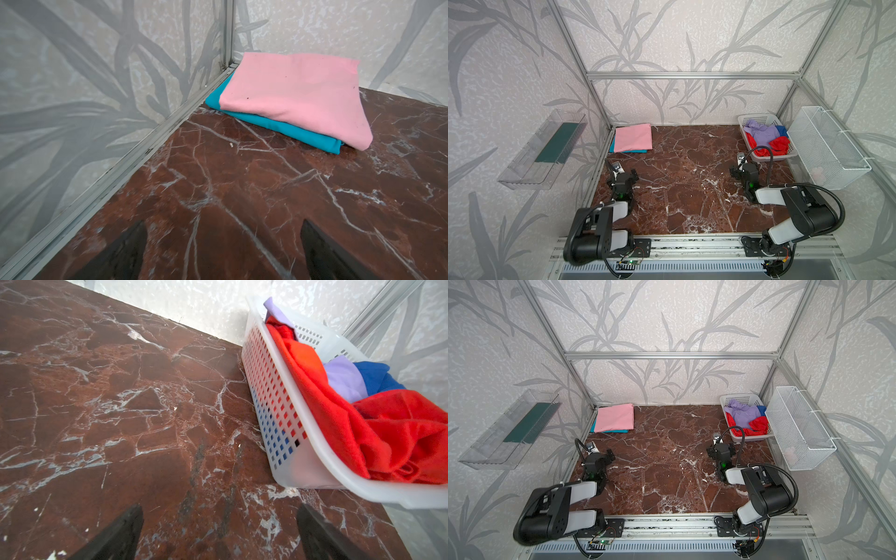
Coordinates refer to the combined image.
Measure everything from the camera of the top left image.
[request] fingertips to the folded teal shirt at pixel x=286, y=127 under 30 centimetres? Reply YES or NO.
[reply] YES.
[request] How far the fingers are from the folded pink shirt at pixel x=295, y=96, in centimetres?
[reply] 22.5 centimetres.
